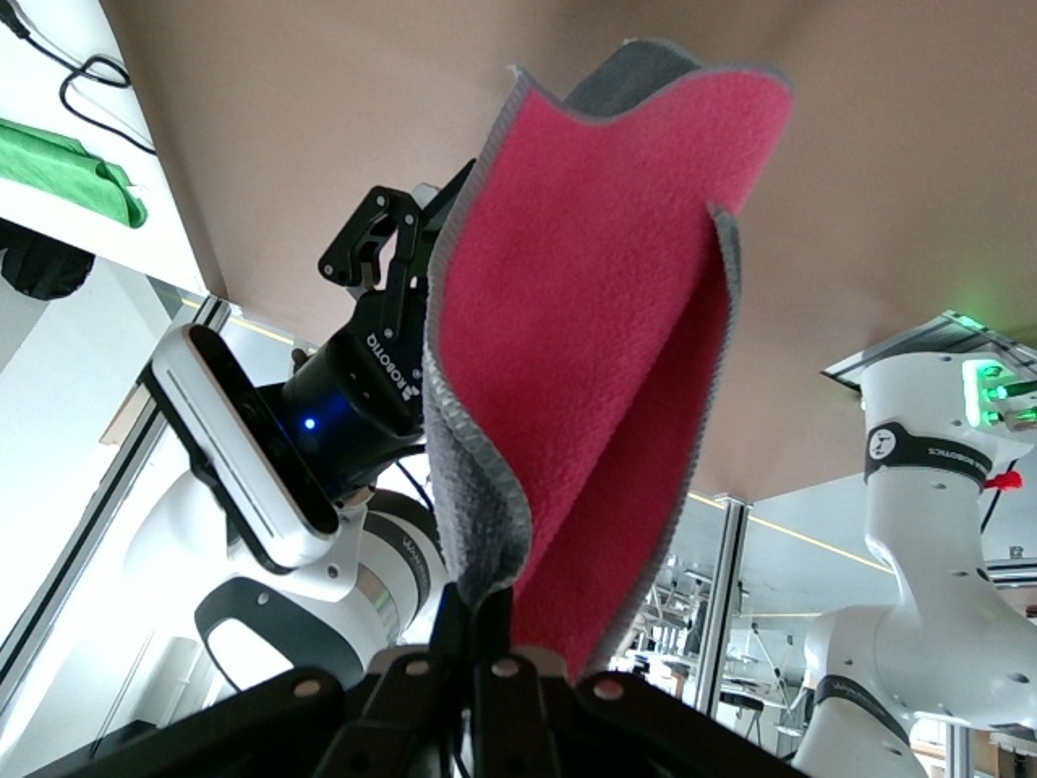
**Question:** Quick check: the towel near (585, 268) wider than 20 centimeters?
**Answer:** no

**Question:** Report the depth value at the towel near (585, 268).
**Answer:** Estimated at 18.9 centimeters.

